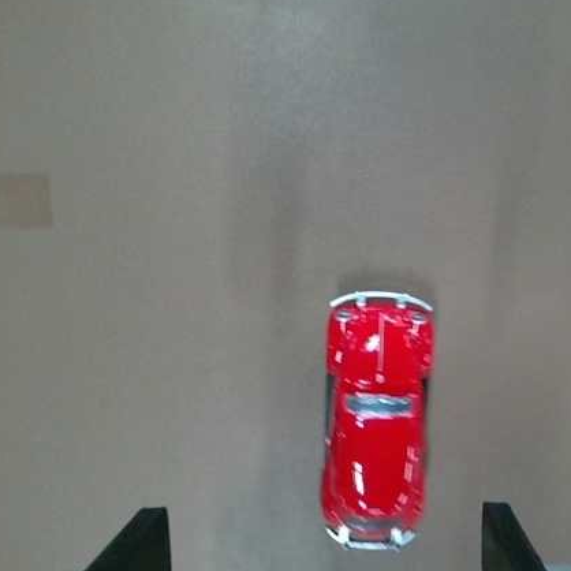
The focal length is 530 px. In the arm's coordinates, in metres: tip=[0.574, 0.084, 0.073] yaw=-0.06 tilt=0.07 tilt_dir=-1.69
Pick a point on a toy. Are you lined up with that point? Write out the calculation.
Toy: at (377, 420)
Going straight down, the gripper lands at: (337, 447)
Error right in the picture ≈ 0.016 m
Error up in the picture ≈ 0.013 m
Picture right, in the arm's axes = (cos(yaw), sin(yaw)) = (cos(-0.06), sin(-0.06)) = (0.998, -0.060)
Picture up, in the arm's axes = (-sin(yaw), cos(yaw)) = (0.060, 0.998)
Move = error right · picture right + error up · picture up = 0.016 · (0.998, -0.060) + 0.013 · (0.060, 0.998) = (0.017, 0.012) m
Target = tip + move = (0.574, 0.084) + (0.017, 0.012) = (0.591, 0.096) m
Distance to move = √(0.017² + 0.012²) = 0.021 m
Lined up (within 0.02 m)? 0.021 ≥ 0.02, so no
